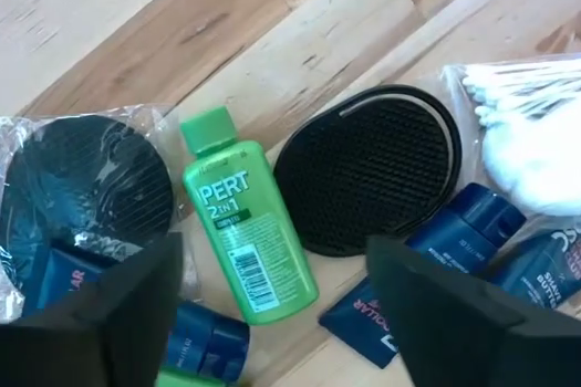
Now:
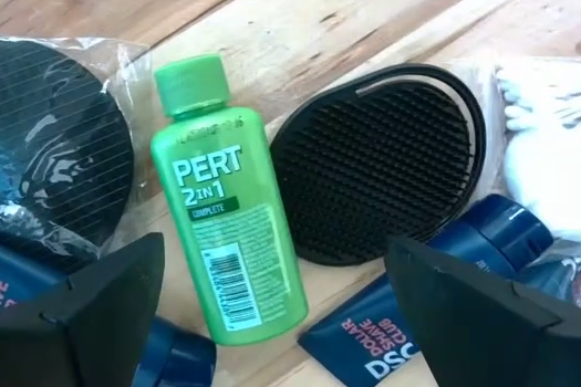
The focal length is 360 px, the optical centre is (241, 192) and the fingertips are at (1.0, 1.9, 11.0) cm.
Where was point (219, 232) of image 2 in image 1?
[238, 236]
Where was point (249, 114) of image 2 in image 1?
[251, 146]
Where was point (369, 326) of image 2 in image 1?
[377, 305]
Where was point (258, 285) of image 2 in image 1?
[273, 275]
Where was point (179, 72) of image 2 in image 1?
[197, 123]
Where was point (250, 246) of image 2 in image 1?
[263, 244]
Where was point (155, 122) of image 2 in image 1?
[184, 158]
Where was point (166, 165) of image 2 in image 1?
[194, 190]
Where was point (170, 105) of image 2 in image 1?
[193, 147]
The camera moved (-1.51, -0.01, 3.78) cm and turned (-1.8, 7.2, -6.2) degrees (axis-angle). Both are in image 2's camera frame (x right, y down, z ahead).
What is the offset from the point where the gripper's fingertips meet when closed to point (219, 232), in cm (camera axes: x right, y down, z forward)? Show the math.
Same point in image 1: (238, 236)
Lens distortion: small
Without the rotation = (238, 236) rotated by (1.8, -7.2, 6.2) degrees = (188, 222)
Parallax in x = 188 - 219 = -31 px
Pixels from centre = 188 - 241 = -53 px
Depth = (focal length * move right - pixels from centre * move ahead) / parallax = (360 * (-1.51) - (-53) * 3.78) / (-31) = (-543.6 - (-200.34)) / (-31) = -343.26 / (-31) = 11.1 cm
Right of the camera = (x - centre x) * depth / focal length = (219 - 241) * 11.1 / 360 = -0.7 cm
Down from the camera = (y - centre y) * depth / focal length = (232 - 192) * 11.1 / 360 = 1.2 cm
From the fingertips = (right, down, depth) - fingertips = (-0.7, 1.2, 11.1) - (1.0, 1.9, 11.0) = (-1.7, -0.7, 0.1) cm
If I closed now, would that point be between the fingertips? yes
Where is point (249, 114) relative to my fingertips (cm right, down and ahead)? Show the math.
Same point in image 1: (251, 146)
Lens distortion: small
Without the rotation = (251, 146) rotated by (1.8, -7.2, 6.2) degrees = (211, 133)
Parallax in x = 211 - 249 = -38 px
Pixels from centre = 211 - 241 = -30 px
Depth = (focal length * move right - pixels from centre * move ahead) / parallax = (360 * (-1.51) - (-30) * 3.78) / (-38) = (-543.6 - (-113.4)) / (-38) = -430.2 / (-38) = 11.3 cm
Right of the camera = (x - centre x) * depth / focal length = (249 - 241) * 11.3 / 360 = 0.3 cm
Down from the camera = (y - centre y) * depth / focal length = (114 - 192) * 11.3 / 360 = -2.4 cm
From the fingertips = (right, down, depth) - fingertips = (0.3, -2.4, 11.3) - (1.0, 1.9, 11.0) = (-0.7, -4.3, 0.3) cm
If I closed now, would that point be between the fingertips? no
